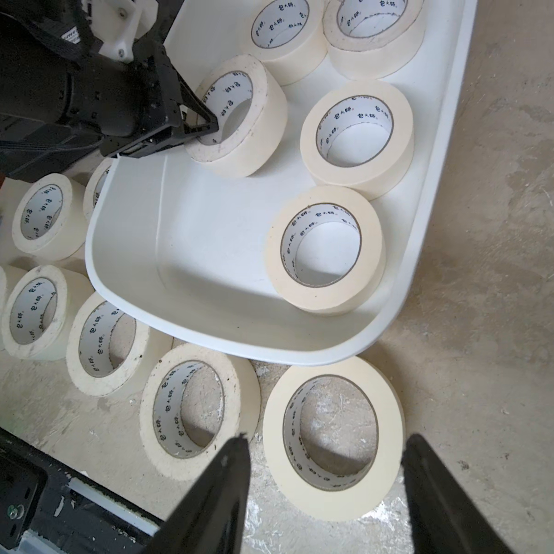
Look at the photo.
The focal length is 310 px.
### Can you tell me how I should move the hand, sideways, vertically and forward or back, to get to the tape roll seen at 331,497?
For the jaws to reach the tape roll seen at 331,497, they need to travel 0.6 centimeters to the right, 15.9 centimeters down and 8.0 centimeters forward.

